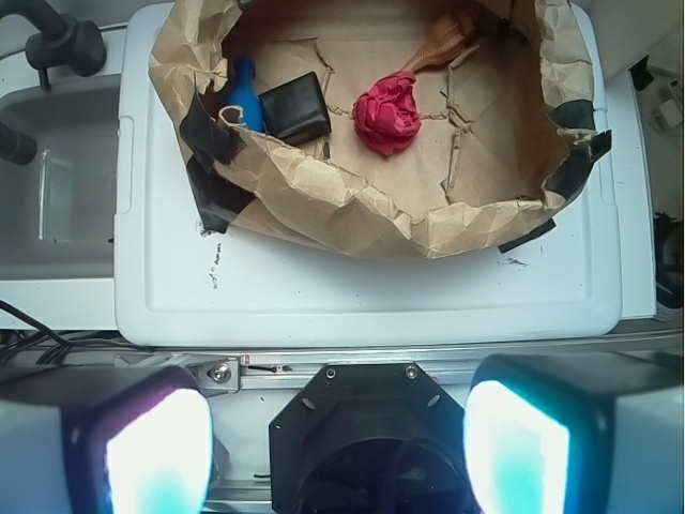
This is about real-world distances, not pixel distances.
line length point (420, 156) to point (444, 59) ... 8.0 cm.
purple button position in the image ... Not in the image.
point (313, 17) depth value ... 28.4 cm.
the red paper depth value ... 24.5 cm.
